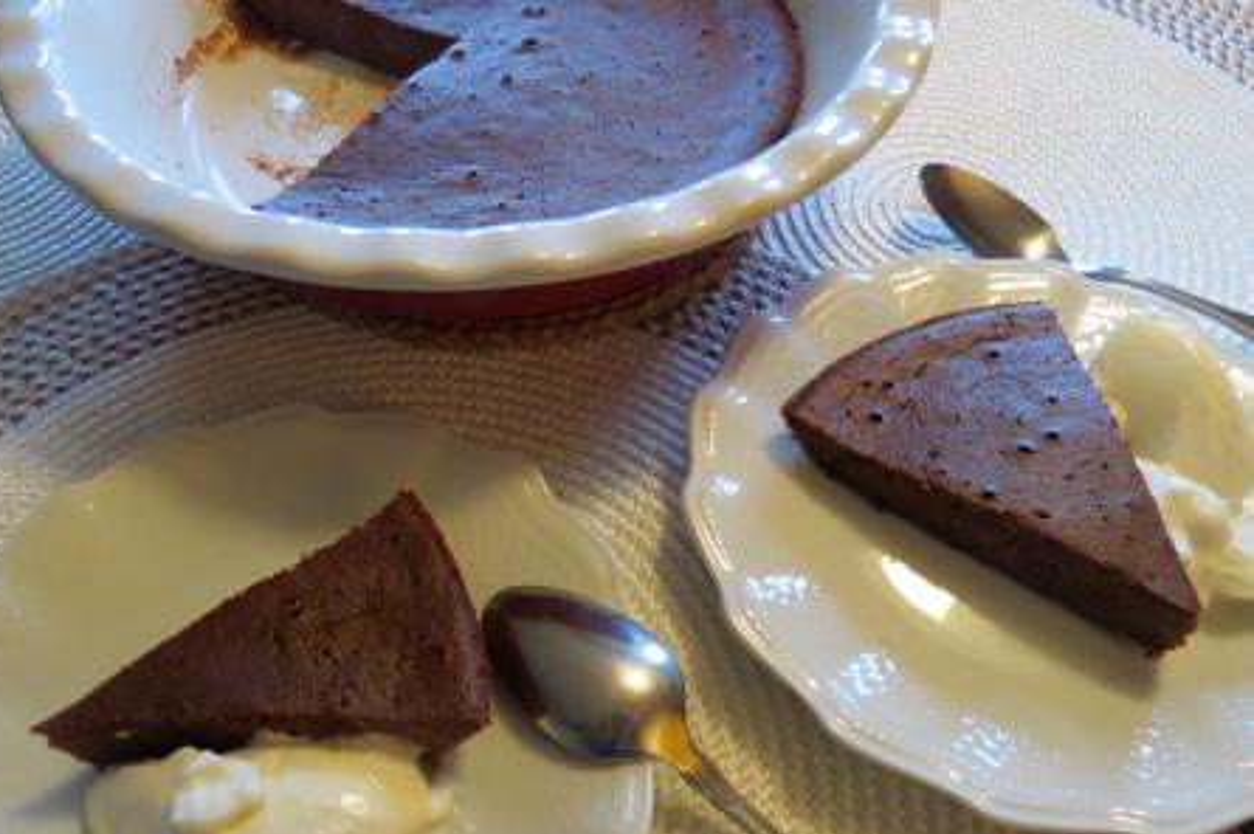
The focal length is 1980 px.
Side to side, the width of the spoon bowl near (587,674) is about 35 mm.
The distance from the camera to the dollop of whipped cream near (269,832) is 442 mm.
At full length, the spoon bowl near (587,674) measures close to 60 mm.
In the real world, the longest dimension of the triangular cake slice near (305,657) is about 106 mm.
